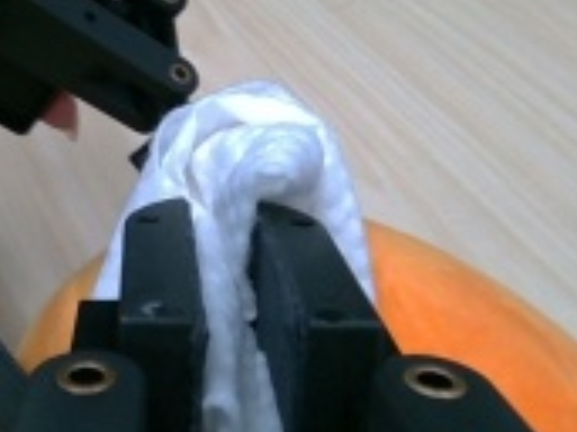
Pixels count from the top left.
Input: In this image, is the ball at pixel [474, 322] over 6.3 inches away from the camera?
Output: no
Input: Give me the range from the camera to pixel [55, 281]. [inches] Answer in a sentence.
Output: Measured from the camera, pixel [55, 281] is 9.9 inches away.
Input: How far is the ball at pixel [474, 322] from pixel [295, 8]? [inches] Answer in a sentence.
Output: The ball at pixel [474, 322] and pixel [295, 8] sit about 11.5 inches from each other.
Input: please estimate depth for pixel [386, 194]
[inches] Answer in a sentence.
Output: The camera is separated from pixel [386, 194] by 12.2 inches.
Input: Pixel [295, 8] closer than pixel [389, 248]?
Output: no
